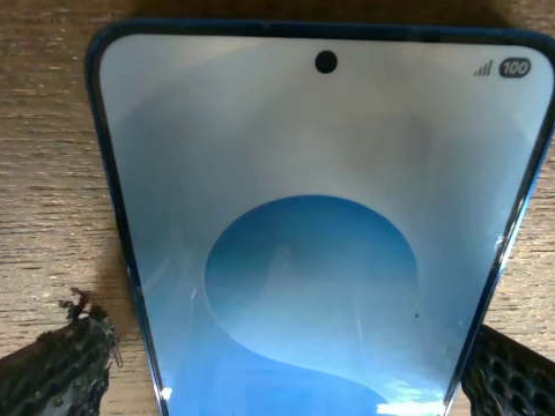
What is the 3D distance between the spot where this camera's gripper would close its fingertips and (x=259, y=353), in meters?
0.011

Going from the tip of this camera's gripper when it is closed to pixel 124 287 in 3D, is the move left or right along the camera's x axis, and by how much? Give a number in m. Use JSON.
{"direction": "left", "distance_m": 0.040}

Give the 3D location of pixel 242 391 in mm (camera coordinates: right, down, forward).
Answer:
(-9, 46, 94)

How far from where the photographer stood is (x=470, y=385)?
9.1 cm

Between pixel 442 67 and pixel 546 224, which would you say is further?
pixel 546 224

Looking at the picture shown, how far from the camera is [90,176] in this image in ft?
0.257

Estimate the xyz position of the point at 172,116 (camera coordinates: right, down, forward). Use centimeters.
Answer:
(-1.7, -1.5, 6.1)

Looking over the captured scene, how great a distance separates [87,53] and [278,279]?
0.178 ft

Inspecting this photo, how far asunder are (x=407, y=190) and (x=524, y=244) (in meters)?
0.037

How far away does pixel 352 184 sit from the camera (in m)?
0.066

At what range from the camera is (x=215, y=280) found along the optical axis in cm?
7.8

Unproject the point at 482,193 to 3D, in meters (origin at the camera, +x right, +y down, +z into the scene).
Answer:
(0.037, -0.003, 0.066)

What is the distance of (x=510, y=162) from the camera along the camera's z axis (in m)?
0.063

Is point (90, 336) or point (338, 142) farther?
point (90, 336)

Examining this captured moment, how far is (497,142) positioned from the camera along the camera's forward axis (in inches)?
2.41

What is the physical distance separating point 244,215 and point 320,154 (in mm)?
18

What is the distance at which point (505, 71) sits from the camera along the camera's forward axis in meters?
0.056

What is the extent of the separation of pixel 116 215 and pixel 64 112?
22 mm

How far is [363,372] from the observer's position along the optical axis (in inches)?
3.49

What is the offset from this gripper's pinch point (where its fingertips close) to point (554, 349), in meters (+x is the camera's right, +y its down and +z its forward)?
(0.070, 0.003, 0.000)

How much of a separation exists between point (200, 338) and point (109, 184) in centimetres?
4.0

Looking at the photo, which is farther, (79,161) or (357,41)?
(79,161)

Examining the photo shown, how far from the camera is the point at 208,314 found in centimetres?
8.2

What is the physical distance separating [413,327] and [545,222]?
3.6 centimetres
